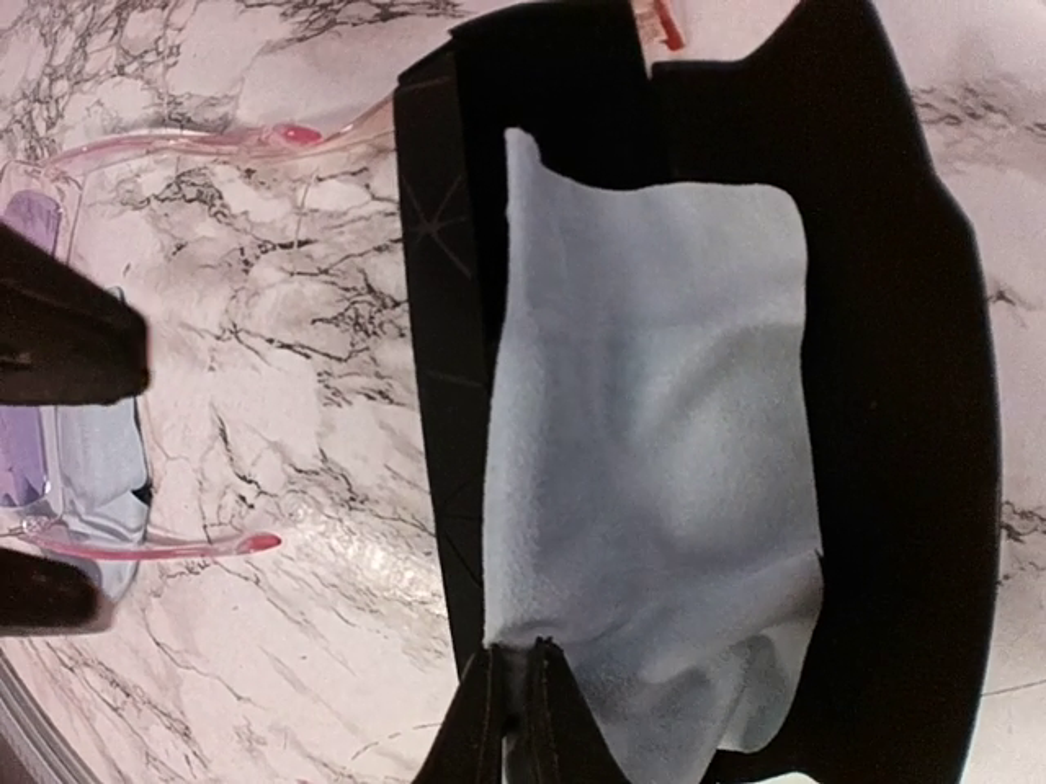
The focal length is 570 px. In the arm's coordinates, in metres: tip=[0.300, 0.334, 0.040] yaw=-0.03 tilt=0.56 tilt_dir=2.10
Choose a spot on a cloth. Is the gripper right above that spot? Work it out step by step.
Cloth: at (651, 539)
Spot straight below the gripper: (516, 673)
Error right in the picture ≈ 0.022 m
Error up in the picture ≈ 0.023 m
Picture right, in the arm's axes = (cos(yaw), sin(yaw)) = (cos(-0.03), sin(-0.03)) = (1.000, -0.030)
Picture up, in the arm's axes = (-sin(yaw), cos(yaw)) = (0.030, 1.000)
Move = error right × picture right + error up × picture up = 0.022 × (1.000, -0.030) + 0.023 × (0.030, 1.000) = (0.023, 0.022) m
New position = tip + move = (0.300, 0.334) + (0.023, 0.022) = (0.323, 0.356) m
Distance to move = √(0.023² + 0.022²) = 0.032 m
Lined up (within 0.02 m)? 0.032 ≥ 0.02, so no
